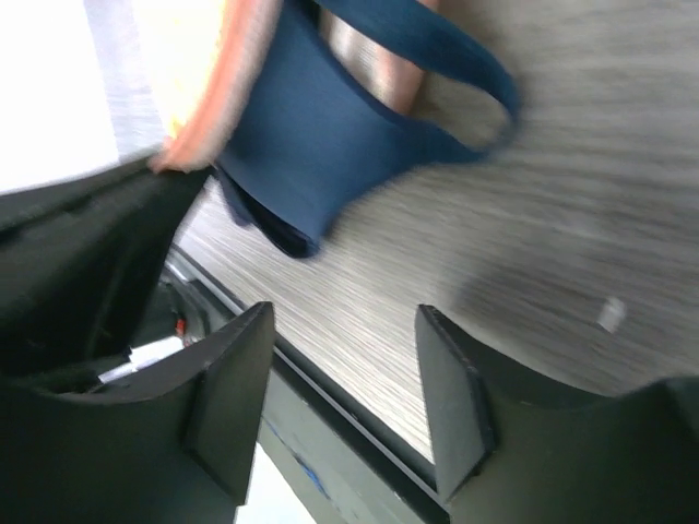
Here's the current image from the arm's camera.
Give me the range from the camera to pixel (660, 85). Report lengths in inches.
3.3in
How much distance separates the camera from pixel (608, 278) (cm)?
10.3cm
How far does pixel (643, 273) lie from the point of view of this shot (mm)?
96mm
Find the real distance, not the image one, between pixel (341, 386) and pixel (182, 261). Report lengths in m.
0.294m
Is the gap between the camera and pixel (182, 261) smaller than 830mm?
yep
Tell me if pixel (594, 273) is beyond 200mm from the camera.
nope
